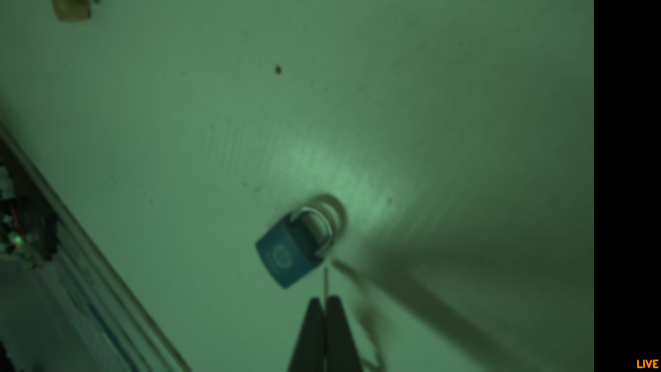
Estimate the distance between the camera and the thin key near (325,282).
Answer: 12.4cm
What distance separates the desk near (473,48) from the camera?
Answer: 7.0cm
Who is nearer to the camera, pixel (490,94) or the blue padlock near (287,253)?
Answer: pixel (490,94)
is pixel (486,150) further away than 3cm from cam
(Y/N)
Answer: Y
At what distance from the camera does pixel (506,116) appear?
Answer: 7.0cm
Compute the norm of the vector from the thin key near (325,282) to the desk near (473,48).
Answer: 10.1cm
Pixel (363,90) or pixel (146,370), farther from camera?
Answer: pixel (146,370)
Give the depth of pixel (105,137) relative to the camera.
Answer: 21.7cm
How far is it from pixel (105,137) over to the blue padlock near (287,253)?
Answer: 18.1cm
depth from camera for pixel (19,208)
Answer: 34.0cm
